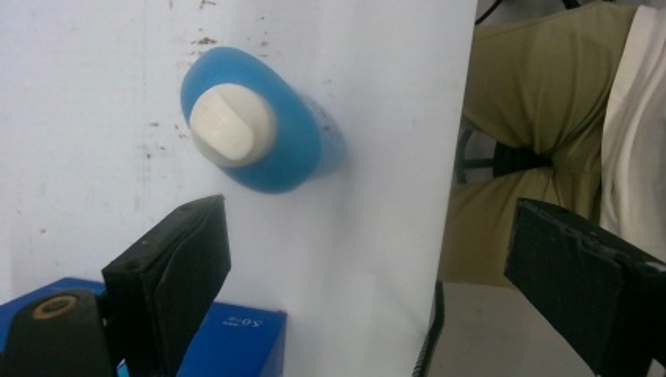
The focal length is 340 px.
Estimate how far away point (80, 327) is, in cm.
5.6
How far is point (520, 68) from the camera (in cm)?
41.1
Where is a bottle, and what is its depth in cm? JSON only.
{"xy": [267, 135], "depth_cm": 13.1}
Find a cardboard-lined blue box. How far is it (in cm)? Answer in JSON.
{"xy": [236, 346], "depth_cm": 28.4}
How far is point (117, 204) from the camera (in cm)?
34.7
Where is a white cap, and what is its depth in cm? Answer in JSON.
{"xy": [231, 118], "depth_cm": 12.5}
